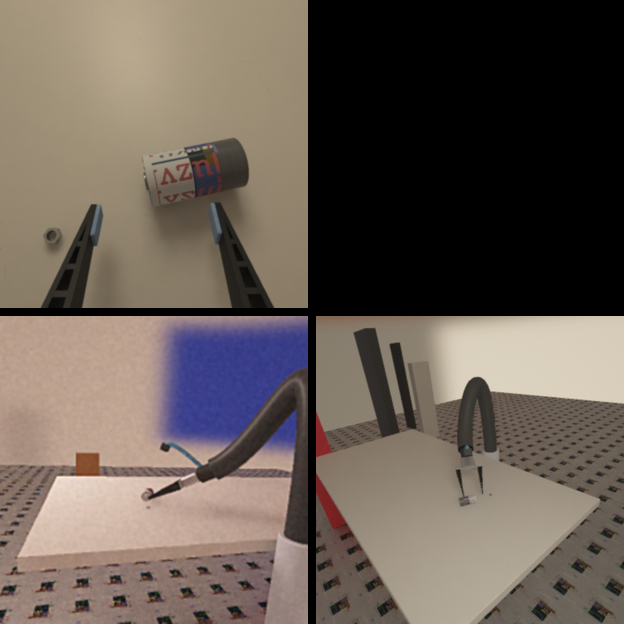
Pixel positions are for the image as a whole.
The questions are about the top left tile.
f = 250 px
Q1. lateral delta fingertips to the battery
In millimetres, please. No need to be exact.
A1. right by 23 millimetres

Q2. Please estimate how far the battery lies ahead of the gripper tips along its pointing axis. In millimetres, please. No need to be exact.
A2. 11 millimetres

